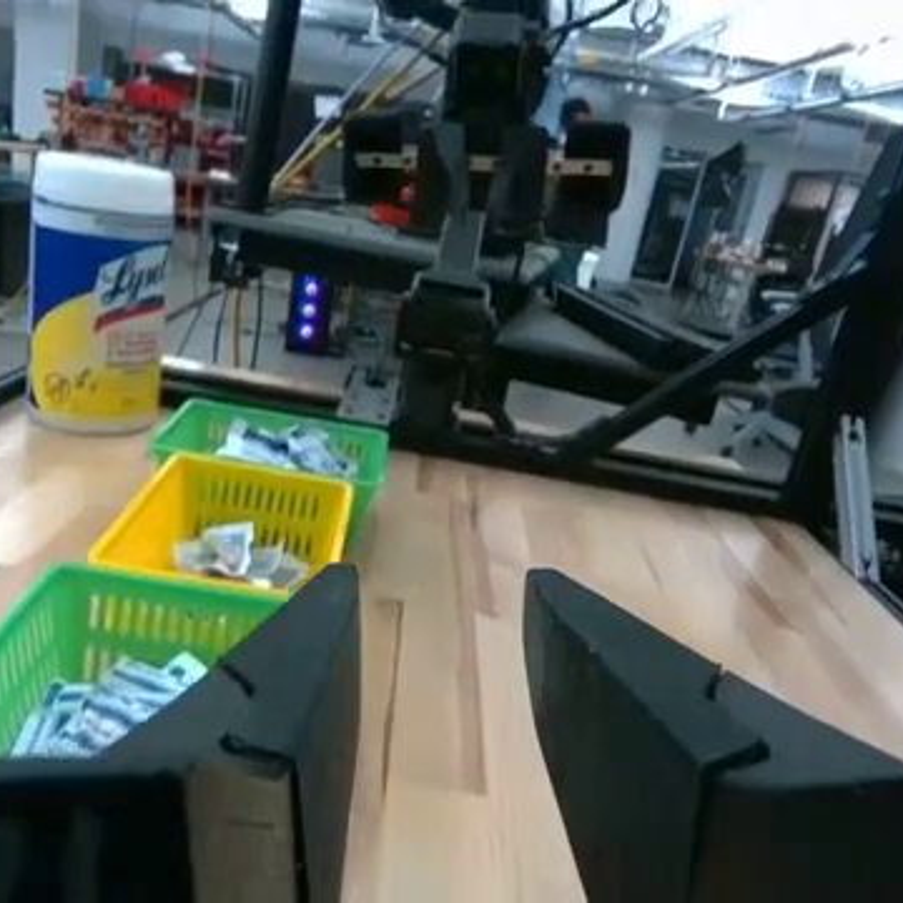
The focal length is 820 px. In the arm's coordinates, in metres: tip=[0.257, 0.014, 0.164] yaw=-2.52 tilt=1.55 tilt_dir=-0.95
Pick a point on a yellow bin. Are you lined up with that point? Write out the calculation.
Yellow bin: at (204, 492)
Where the gripper would land if it went straight down: below the picture
Gap right in the picture ≈ -0.097 m
Gap up in the picture ≈ 0.382 m
Picture right, in the arm's axes = (cos(yaw), sin(yaw)) = (cos(-2.52), sin(-2.52)) = (-0.813, -0.582)
Picture up, in the arm's axes = (-sin(yaw), cos(yaw)) = (0.582, -0.813)
Move = gap right × picture right + gap up × picture up = -0.097 × (-0.813, -0.582) + 0.382 × (0.582, -0.813) = (0.301, -0.254) m
Goal = tip + move = (0.257, 0.014) + (0.301, -0.254) = (0.558, -0.240) m
Length of the move = √(0.301² + (-0.254)²) = 0.394 m
Lined up (within 0.02 m)? 0.394 ≥ 0.02, so no
